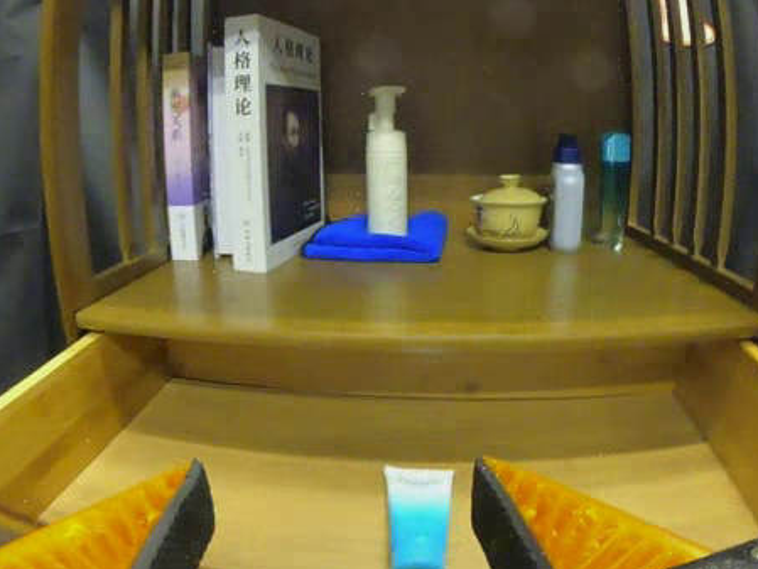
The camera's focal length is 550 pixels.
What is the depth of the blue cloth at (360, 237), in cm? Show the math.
Physical span ≈ 13.5 cm
Edge pixels: (313, 237), (444, 237)
Span in the image = 444 − 313 = 131 px
Distance from the camera = focal length × physical span / span in the image = 550 × 13.5 / 131 = 56.7 cm
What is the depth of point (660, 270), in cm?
45.9
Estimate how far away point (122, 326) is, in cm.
38.6
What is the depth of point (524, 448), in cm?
37.3
